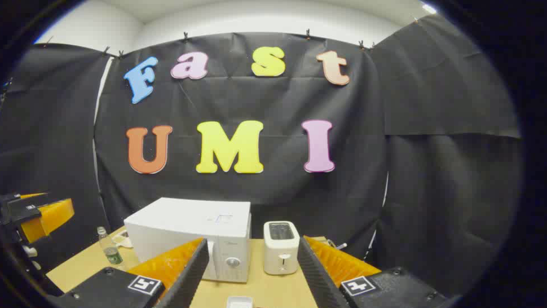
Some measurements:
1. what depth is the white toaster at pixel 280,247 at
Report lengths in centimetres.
Approximately 50.3 centimetres.
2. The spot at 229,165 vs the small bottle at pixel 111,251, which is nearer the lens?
The small bottle at pixel 111,251 sits closer.
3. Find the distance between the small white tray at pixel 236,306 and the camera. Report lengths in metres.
Close to 0.319 metres.
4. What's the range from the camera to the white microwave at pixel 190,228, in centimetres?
Estimated at 42.8 centimetres.
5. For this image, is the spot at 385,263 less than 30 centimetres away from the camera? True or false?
False
